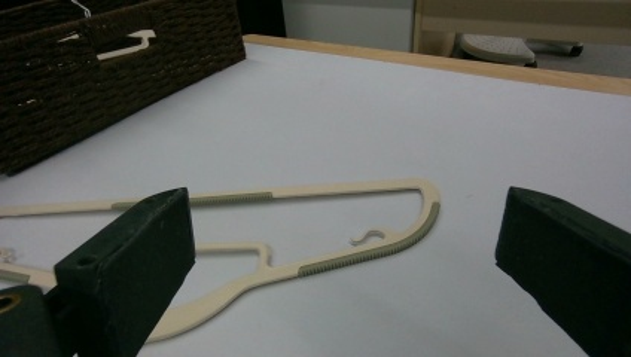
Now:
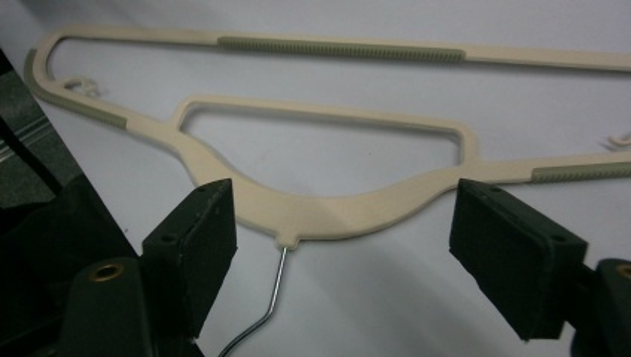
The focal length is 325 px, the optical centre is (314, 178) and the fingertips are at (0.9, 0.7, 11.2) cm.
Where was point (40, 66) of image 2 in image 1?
out of view
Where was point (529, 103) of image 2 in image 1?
[310, 221]
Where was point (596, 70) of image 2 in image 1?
[355, 192]
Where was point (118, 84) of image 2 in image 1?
[32, 249]
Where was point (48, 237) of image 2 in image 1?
out of view
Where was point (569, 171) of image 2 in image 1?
[322, 265]
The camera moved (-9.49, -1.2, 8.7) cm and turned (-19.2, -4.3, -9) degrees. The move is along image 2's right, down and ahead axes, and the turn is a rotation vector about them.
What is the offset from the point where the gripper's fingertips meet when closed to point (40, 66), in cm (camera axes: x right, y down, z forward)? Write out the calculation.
Match in image 1: out of view, so can't triangulate
Estimated depth ≈ 20.4 cm
Right of the camera ≈ -17.4 cm
Down from the camera ≈ -7.1 cm
From the fingertips = (right, down, depth) - fingertips = (-17.4, -7.1, 20.4) - (0.9, 0.7, 11.2) = (-18.3, -7.8, 9.2) cm
Between the fingers? no
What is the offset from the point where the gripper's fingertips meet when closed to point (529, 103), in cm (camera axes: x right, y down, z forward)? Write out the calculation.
Match in image 1: (310, 221)
Lens distortion: small
Corrected for the turn = (310, 221) rotated by (19.2, 4.3, 9) degrees = (337, 112)
Disparity in x = 337 - 529 = -192 px
Pixels from centre = 337 - 314 = 23 px
Depth = (focal length × move right - pixels from centre × move ahead) / disparity = (325 × (-9.49) - 23 × 8.7) / (-192) = (-3084.25 - 200.1) / (-192) = -3284.35 / (-192) = 17.1 cm
Right of the camera = (x - centre x) × depth / focal length = (529 - 314) × 17.1 / 325 = 11.3 cm
Down from the camera = (y - centre y) × depth / focal length = (103 - 178) × 17.1 / 325 = -3.9 cm
From the fingertips = (right, down, depth) - fingertips = (11.3, -3.9, 17.1) - (0.9, 0.7, 11.2) = (10.4, -4.6, 5.9) cm
Between the fingers? no
